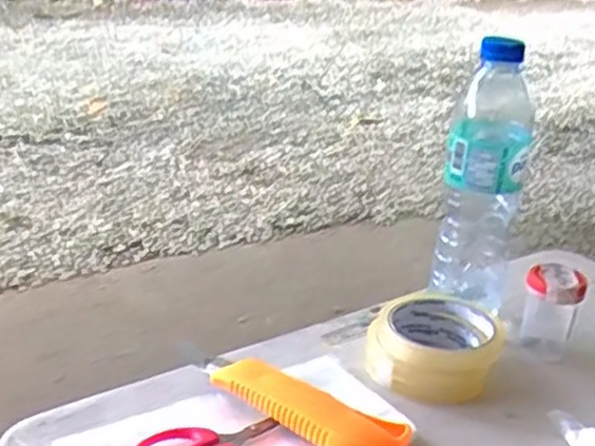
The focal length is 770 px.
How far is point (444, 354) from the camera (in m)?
0.557
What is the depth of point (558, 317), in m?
0.575
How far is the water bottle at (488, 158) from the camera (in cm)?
60.6
